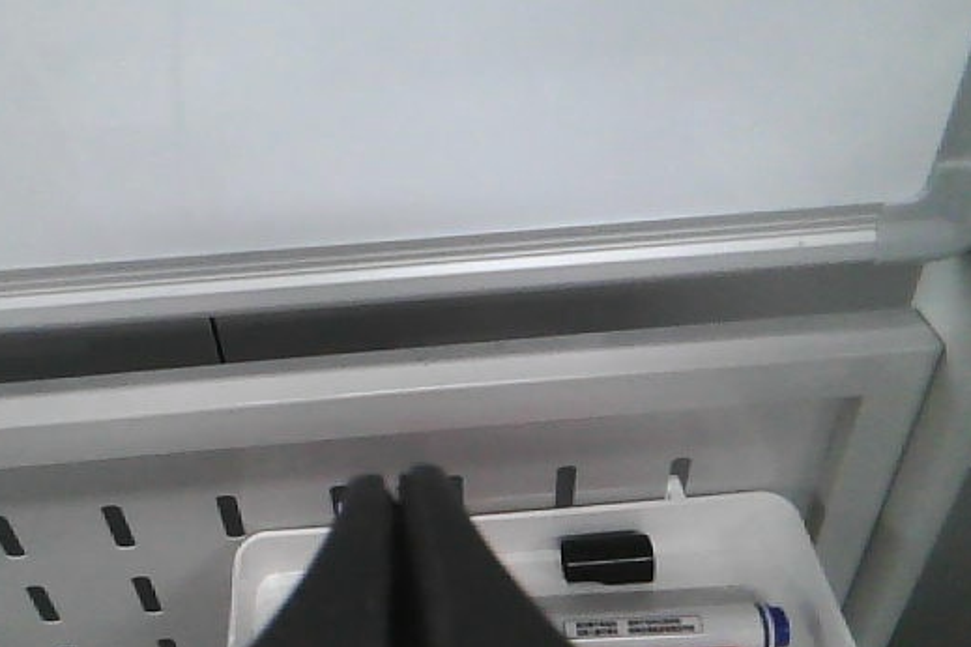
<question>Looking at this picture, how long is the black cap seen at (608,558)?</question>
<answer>0.033 meters or so.</answer>
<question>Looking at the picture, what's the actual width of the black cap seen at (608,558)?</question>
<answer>roughly 0.019 meters</answer>
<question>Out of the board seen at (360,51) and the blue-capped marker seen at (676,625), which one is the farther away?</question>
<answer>It would be the blue-capped marker.</answer>
